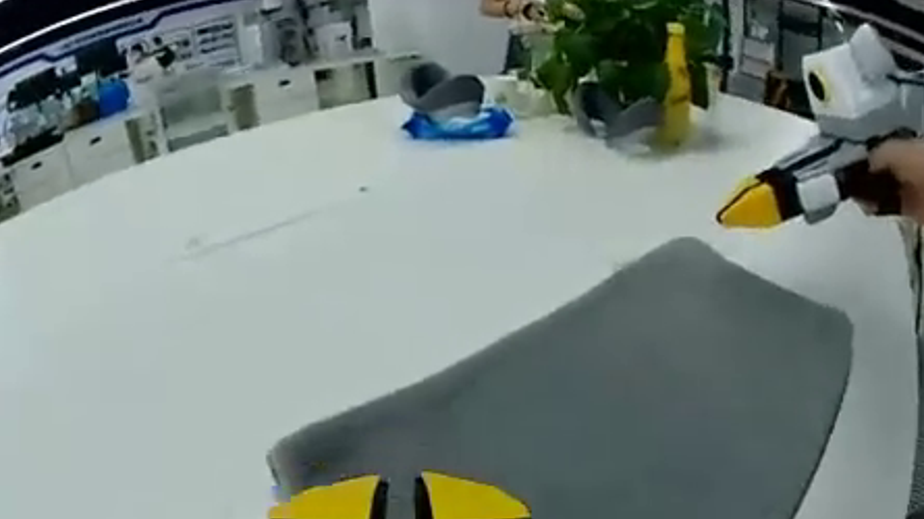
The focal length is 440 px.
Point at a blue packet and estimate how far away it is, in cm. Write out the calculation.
Position in the image: (488, 123)
Opposite edges: (403, 130), (511, 121)
Apparent size = √((511 − 403)² + (130 − 121)²) = 108 px
True size ≈ 17.7 cm
Distance from the camera = focal length × true size / apparent size = 440 × 17.7 / 108 = 72.1 cm
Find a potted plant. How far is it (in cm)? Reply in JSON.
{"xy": [605, 73], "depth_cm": 61.7}
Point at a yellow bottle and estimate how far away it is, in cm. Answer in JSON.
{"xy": [673, 129], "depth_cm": 61.3}
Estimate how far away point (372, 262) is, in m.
0.361
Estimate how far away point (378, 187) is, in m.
0.512
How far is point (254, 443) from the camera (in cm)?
21.0
